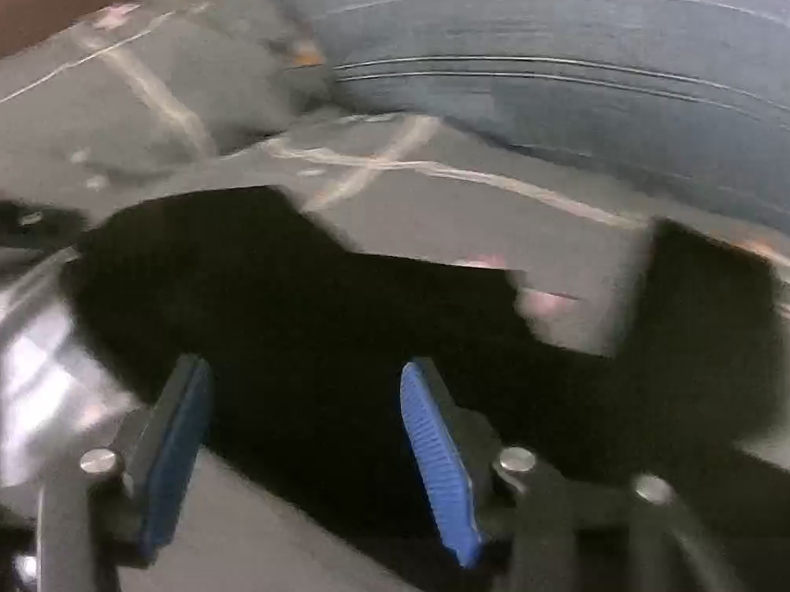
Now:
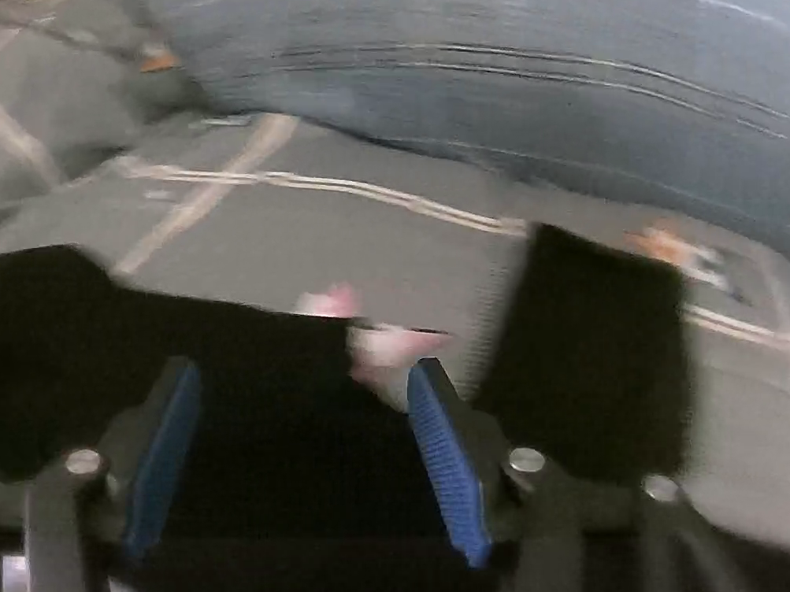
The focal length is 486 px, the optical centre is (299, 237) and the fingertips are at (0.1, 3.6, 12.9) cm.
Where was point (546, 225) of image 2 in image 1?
[665, 219]
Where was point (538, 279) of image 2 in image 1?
[658, 265]
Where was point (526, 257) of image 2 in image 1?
[649, 246]
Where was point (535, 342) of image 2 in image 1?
[657, 313]
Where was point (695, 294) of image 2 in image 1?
[787, 295]
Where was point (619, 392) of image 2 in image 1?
[723, 362]
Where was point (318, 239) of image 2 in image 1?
[467, 218]
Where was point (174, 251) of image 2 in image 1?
[332, 218]
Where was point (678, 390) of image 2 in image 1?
[771, 368]
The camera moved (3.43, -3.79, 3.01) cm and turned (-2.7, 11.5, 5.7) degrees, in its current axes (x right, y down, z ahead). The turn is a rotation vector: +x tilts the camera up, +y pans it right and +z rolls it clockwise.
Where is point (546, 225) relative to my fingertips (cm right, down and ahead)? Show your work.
In image 1: (665, 219)
Lens distortion: too large to triangulate
Estimated depth ≈ 27.4 cm
Right of the camera ≈ 15.3 cm
Down from the camera ≈ -0.7 cm
Offset = (right, down, depth) − fingertips = (15.3, -0.7, 27.4) − (0.1, 3.6, 12.9) = (15.2, -4.3, 14.5) cm
Would the fingertips close on that exact spot? no
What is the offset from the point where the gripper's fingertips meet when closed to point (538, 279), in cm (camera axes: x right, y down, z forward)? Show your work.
In image 1: (658, 265)
Lens distortion: too large to triangulate
Estimated depth ≈ 24.1 cm
Right of the camera ≈ 13.0 cm
Down from the camera ≈ 2.3 cm
Offset = (right, down, depth) − fingertips = (13.0, 2.3, 24.1) − (0.1, 3.6, 12.9) = (12.9, -1.3, 11.2) cm
Would the fingertips close on that exact spot? no
